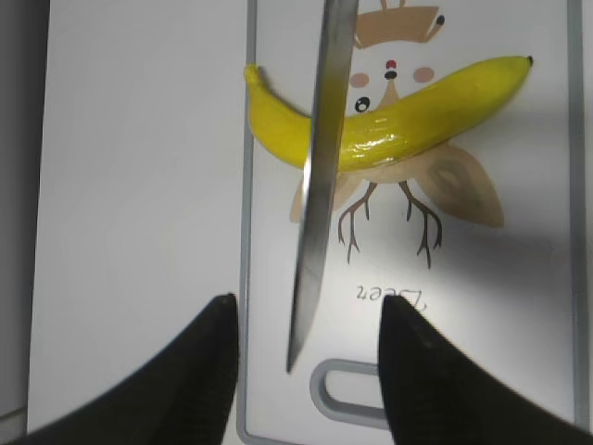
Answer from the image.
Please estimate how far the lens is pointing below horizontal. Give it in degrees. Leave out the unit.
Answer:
70
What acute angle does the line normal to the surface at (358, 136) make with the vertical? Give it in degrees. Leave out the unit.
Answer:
6
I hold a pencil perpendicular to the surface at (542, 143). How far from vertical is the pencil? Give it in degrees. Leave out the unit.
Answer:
2
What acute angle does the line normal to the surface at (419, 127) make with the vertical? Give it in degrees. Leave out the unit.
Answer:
26
